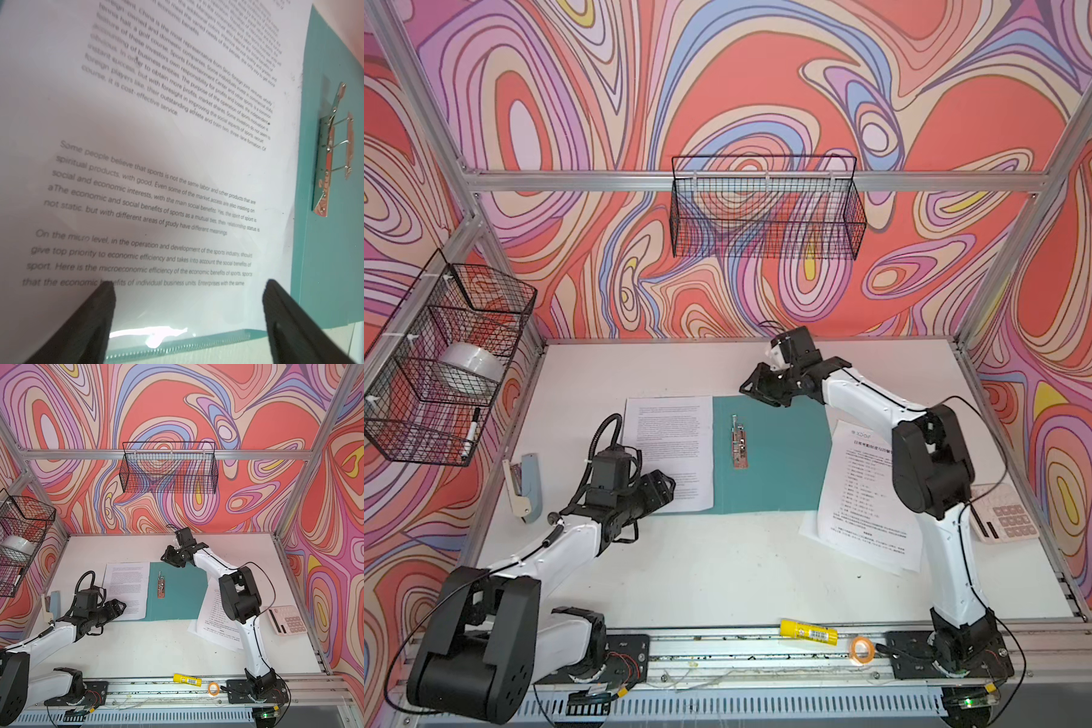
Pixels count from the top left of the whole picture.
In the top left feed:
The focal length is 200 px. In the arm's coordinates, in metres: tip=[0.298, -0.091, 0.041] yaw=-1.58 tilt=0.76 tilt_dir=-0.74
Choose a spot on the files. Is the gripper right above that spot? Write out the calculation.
Files: pixel (145, 177)
Spot straight below the gripper: (157, 275)
Gap right in the image ~ -0.008 m
Gap up in the image ~ 0.053 m
Image right, in the arm's axes = (cos(yaw), sin(yaw)) = (cos(-1.58), sin(-1.58)) = (-0.009, -1.000)
Image up, in the arm's axes = (-sin(yaw), cos(yaw)) = (1.000, -0.009)
Move = gap right * image right + gap up * image up = -0.008 * (-0.009, -1.000) + 0.053 * (1.000, -0.009) = (0.053, 0.008) m
Target = tip + move = (0.298, -0.091) + (0.053, 0.008) = (0.351, -0.083) m
Distance to move = sqrt(0.053**2 + 0.008**2) = 0.054 m
Lined up (within 0.02 m)? 0.054 >= 0.02, so no
